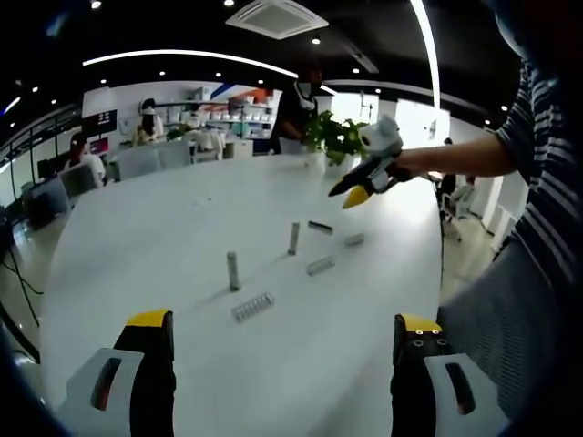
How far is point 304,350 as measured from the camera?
175 millimetres

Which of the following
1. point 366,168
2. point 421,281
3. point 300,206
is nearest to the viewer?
point 421,281

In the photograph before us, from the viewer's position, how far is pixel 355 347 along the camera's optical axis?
177mm

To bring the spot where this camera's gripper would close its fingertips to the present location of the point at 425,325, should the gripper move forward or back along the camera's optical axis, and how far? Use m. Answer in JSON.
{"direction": "back", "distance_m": 0.039}

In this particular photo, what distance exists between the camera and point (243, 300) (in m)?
0.231

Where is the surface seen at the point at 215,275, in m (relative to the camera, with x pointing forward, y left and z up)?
(0.265, 0.107, -0.072)

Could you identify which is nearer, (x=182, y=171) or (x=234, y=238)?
(x=234, y=238)

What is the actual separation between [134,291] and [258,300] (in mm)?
187

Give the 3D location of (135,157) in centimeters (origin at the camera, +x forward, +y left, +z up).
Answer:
(74.6, 81.6, 36.6)

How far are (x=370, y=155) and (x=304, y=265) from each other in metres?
0.261

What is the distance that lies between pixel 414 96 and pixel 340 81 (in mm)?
2183

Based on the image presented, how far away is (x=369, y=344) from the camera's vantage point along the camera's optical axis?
179 mm

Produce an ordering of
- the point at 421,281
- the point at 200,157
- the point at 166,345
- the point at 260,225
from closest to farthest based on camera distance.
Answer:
the point at 166,345 < the point at 421,281 < the point at 260,225 < the point at 200,157

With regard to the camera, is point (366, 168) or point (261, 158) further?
point (261, 158)

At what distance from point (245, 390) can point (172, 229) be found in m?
0.345

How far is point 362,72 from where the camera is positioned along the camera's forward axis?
3649mm

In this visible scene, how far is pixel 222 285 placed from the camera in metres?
0.249

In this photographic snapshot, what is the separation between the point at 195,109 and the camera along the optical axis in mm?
4061

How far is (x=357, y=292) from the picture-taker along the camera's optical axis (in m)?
0.256

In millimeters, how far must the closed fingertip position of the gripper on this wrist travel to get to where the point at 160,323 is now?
81

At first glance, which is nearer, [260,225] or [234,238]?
[234,238]

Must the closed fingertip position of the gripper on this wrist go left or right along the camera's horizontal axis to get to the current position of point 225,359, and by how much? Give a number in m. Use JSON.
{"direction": "left", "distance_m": 0.067}

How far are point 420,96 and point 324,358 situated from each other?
582.4 centimetres

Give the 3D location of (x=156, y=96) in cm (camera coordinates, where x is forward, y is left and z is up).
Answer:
(330.7, 344.6, 339.5)

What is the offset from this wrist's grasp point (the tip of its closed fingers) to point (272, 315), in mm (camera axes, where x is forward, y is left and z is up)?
(99, 21, -49)

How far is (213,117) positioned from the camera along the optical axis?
14.455ft

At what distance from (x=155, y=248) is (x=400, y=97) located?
5.876 metres
